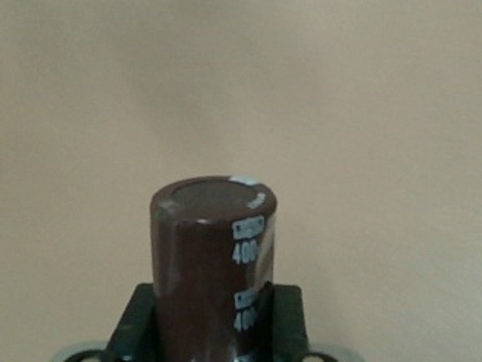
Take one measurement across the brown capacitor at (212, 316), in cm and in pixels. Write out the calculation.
Real span ≈ 2.6 cm
Edges: (157, 316), (270, 316)
Apparent span = 270 − 157 = 113 px
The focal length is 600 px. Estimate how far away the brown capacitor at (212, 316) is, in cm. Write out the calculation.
Distance from the camera = focal length × real span ÷ apparent span = 600 × 2.6 ÷ 113 = 13.8 cm
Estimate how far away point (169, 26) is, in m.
0.290
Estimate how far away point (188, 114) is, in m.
0.290
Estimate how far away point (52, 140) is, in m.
0.301
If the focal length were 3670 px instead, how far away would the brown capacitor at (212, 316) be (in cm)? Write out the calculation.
Distance from the camera = focal length × real span ÷ apparent span = 3670 × 2.6 ÷ 113 = 84.4 cm
